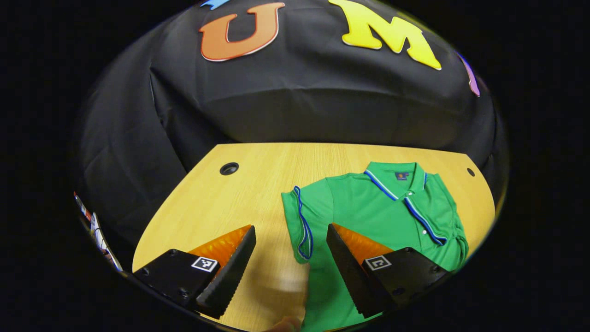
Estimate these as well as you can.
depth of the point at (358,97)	311mm
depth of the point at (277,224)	223mm
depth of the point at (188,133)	449mm
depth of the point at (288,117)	385mm
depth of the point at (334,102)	333mm
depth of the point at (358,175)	293mm
